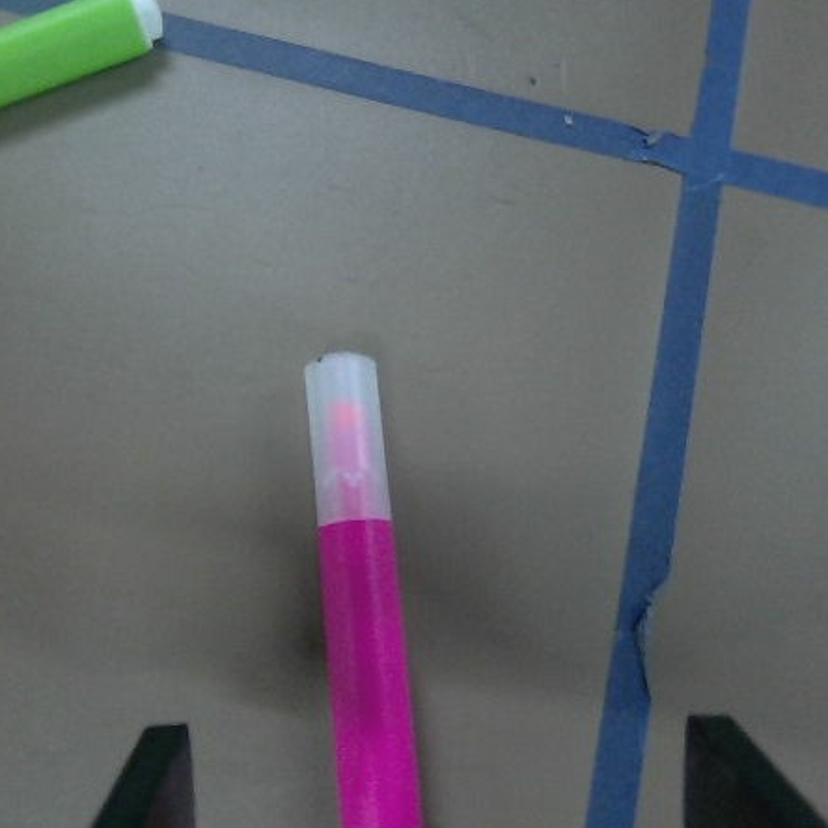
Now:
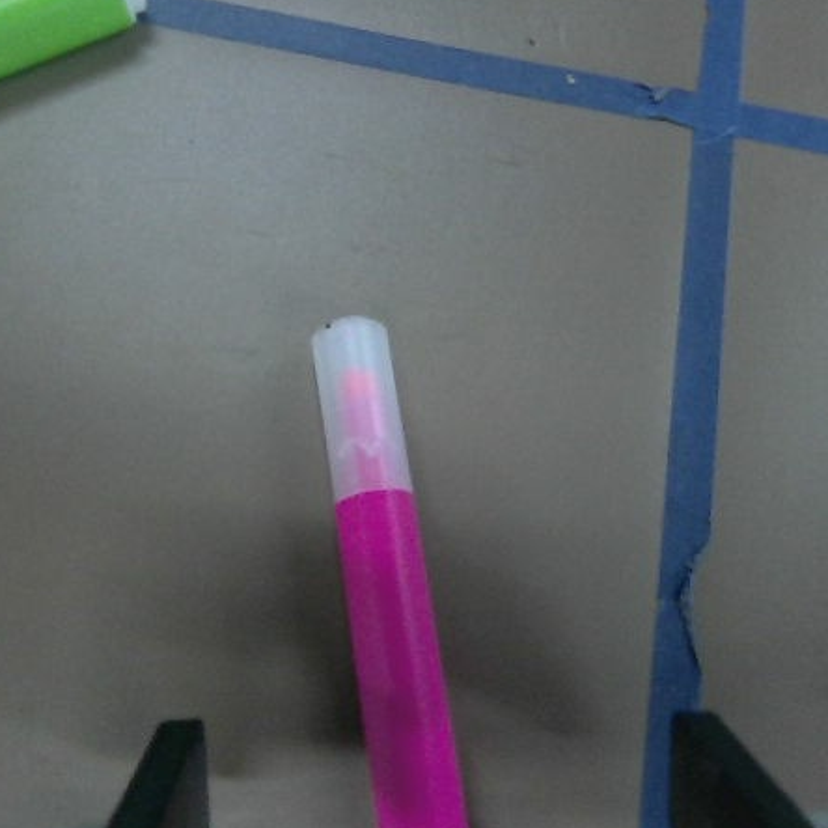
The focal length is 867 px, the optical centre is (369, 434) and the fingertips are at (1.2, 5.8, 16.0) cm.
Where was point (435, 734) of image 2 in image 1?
[398, 747]
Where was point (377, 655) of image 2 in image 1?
[349, 670]
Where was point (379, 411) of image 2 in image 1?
[364, 444]
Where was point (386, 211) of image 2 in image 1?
[384, 244]
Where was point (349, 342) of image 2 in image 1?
[339, 376]
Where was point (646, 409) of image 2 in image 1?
[618, 448]
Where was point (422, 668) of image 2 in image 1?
[390, 687]
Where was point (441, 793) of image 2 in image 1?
[399, 795]
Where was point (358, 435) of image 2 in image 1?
[343, 465]
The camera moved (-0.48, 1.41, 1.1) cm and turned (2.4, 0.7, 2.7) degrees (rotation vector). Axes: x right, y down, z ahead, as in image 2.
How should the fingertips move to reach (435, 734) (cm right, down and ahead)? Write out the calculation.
In image 1: (398, 747)
Lens distortion: small
Without the rotation = (398, 747) rotated by (-2.4, -0.7, -2.7) degrees = (404, 787)
Parallax in y = 787 − 734 = 53 px
Pixels from centre = 787 − 434 = 353 px
Depth = (focal length × move down − pixels from centre × move ahead) / parallax = (867 × 1.41 − 353 × 1.1) / 53 = (1222.47 − 388.3) / 53 = 834.17 / 53 = 15.7 cm
Right of the camera = (x − centre x) × depth / focal length = (435 − 369) × 15.7 / 867 = 1.2 cm
Down from the camera = (y − centre y) × depth / focal length = (734 − 434) × 15.7 / 867 = 5.4 cm
From the fingertips = (right, down, depth) − fingertips = (1.2, 5.4, 15.7) − (1.2, 5.8, 16.0) = (0.0, -0.4, -0.3) cm
Would the fingertips close on that exact spot? yes
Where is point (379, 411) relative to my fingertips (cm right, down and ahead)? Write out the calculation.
In image 1: (364, 444)
Lens distortion: small
Without the rotation = (364, 444) rotated by (-2.4, -0.7, -2.7) degrees = (355, 481)
Parallax in y = 481 − 411 = 70 px
Pixels from centre = 481 − 434 = 47 px
Depth = (focal length × move down − pixels from centre × move ahead) / parallax = (867 × 1.41 − 47 × 1.1) / 70 = (1222.47 − 51.7) / 70 = 1170.77 / 70 = 16.7 cm
Right of the camera = (x − centre x) × depth / focal length = (379 − 369) × 16.7 / 867 = 0.2 cm
Down from the camera = (y − centre y) × depth / focal length = (411 − 434) × 16.7 / 867 = -0.4 cm
From the fingertips = (right, down, depth) − fingertips = (0.2, -0.4, 16.7) − (1.2, 5.8, 16.0) = (-1.0, -6.2, 0.7) cm
Would the fingertips close on that exact spot? no
